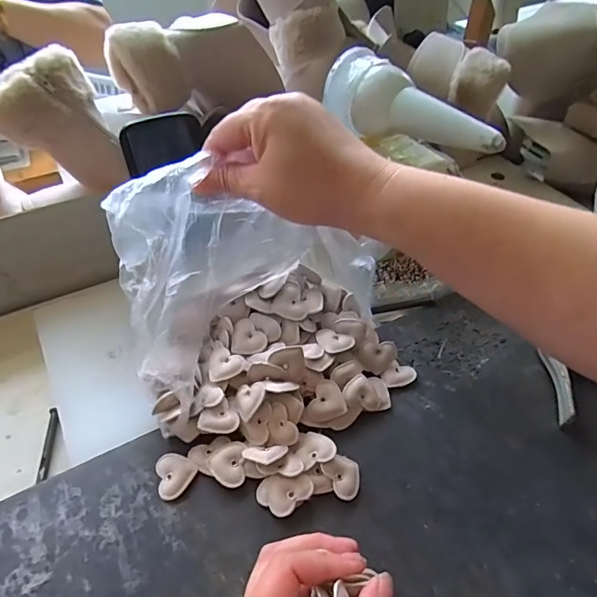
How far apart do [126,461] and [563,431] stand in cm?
35.4

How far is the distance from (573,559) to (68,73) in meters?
0.592

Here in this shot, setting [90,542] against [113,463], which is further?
[113,463]

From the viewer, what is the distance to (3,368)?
0.449m

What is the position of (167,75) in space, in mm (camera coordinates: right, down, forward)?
(-145, -247, 509)

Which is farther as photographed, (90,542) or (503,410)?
(503,410)

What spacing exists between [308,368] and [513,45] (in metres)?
0.608

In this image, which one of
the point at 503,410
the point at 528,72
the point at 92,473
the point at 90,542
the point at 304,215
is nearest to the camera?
the point at 304,215

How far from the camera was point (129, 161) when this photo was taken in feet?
1.535

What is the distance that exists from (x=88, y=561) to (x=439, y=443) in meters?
0.271

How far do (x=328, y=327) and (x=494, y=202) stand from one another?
0.214 meters

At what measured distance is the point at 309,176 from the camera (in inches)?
10.26

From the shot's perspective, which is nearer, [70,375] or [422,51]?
[70,375]

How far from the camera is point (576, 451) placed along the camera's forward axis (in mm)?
368

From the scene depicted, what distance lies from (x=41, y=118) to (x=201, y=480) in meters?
0.366

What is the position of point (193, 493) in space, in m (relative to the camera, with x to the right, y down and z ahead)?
(-0.079, 0.147, 0.346)

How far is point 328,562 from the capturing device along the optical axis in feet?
0.832

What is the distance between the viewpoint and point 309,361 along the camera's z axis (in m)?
0.386

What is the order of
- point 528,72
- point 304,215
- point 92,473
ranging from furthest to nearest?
point 528,72, point 92,473, point 304,215

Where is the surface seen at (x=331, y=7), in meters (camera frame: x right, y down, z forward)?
(0.040, -0.360, 0.568)

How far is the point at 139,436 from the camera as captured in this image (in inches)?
14.77

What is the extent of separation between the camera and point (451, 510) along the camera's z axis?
1.099 feet

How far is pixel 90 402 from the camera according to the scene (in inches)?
15.92
